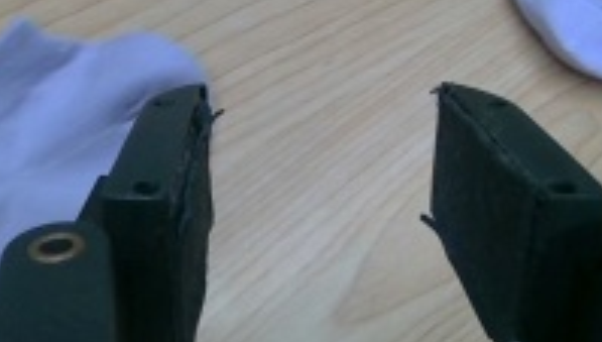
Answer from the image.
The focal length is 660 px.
What depth would a depth sensor at the camera report for point (149, 313) in inches? A rough figure will do. Leave out the unit.
3
How far is point (201, 74) from where the picture was taken in inches? A rough figure will do. Leave out the unit.
7
Check which of point (576, 222) and point (352, 107) is farther from the camera.
point (352, 107)
Point (140, 62) — depth in inches? A rough figure will do. Leave out the unit.
7
